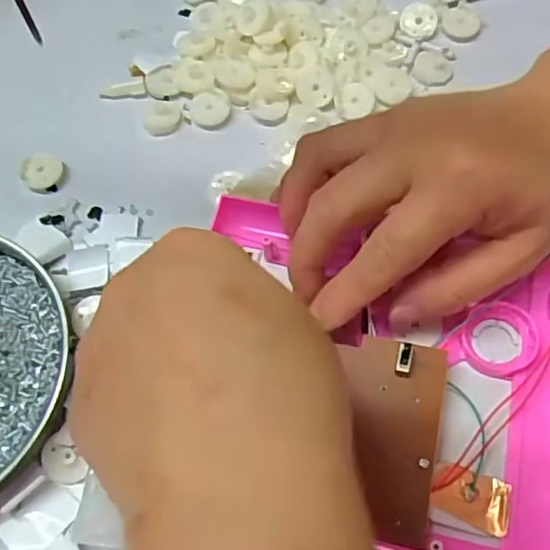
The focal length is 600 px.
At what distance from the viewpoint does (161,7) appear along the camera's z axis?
1.275 ft

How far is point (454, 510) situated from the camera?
225 millimetres

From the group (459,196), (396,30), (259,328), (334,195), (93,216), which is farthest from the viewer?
(396,30)

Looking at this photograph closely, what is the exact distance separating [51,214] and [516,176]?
0.236 m

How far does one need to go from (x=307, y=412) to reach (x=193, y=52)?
280mm

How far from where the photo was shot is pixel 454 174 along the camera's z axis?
20.6 cm

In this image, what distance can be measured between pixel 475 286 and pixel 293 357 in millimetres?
108

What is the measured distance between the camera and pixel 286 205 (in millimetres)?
250

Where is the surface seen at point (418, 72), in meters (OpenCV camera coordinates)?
(0.086, -0.121, 0.355)

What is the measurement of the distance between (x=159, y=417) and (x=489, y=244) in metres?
0.146

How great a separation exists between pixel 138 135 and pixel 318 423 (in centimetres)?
25.3

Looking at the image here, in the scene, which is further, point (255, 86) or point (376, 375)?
point (255, 86)

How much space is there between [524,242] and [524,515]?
101 millimetres

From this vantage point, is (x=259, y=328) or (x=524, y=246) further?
(x=524, y=246)

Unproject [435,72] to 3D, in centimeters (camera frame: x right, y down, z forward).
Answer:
(9.6, -12.2, 35.6)

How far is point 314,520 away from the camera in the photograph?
12.2 centimetres

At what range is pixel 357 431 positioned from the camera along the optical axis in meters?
0.234

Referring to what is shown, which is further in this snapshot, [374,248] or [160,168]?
[160,168]

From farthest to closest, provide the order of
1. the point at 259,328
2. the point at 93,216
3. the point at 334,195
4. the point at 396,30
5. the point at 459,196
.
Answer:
1. the point at 396,30
2. the point at 93,216
3. the point at 334,195
4. the point at 459,196
5. the point at 259,328

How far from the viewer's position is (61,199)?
0.330 m

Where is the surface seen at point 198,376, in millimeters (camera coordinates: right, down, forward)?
(-19, 25, 148)

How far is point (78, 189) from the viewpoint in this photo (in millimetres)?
333

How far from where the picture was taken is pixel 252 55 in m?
0.359
